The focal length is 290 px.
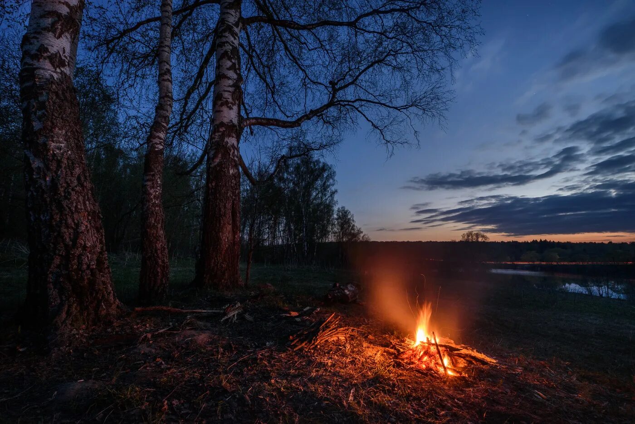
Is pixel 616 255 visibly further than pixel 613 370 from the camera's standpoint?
Yes

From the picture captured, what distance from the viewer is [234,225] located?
5695 mm

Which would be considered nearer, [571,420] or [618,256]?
[571,420]

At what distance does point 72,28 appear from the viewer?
3389 mm

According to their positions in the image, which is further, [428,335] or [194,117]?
[194,117]

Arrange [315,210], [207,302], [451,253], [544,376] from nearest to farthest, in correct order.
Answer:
1. [544,376]
2. [207,302]
3. [315,210]
4. [451,253]

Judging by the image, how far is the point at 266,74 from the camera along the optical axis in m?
8.52

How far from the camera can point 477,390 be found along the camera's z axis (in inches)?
106

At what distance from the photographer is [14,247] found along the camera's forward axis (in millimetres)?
11609

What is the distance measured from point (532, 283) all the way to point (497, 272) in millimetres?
9011

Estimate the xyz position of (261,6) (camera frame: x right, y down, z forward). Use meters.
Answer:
(-1.43, -5.24, 7.46)

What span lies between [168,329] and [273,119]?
5092 millimetres

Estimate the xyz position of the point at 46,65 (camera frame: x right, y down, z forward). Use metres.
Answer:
(-2.90, -1.57, 3.14)

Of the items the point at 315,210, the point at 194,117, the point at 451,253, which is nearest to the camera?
the point at 194,117

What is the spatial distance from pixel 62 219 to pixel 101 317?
1.16m

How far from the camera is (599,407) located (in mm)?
2668

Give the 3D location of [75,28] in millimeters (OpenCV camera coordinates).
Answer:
(-2831, -2145, 3424)

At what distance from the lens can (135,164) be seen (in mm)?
20812

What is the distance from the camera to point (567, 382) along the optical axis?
3.18 meters

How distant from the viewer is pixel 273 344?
10.6ft

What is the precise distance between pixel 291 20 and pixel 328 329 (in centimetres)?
723

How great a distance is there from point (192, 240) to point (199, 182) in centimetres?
1279

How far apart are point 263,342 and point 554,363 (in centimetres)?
439
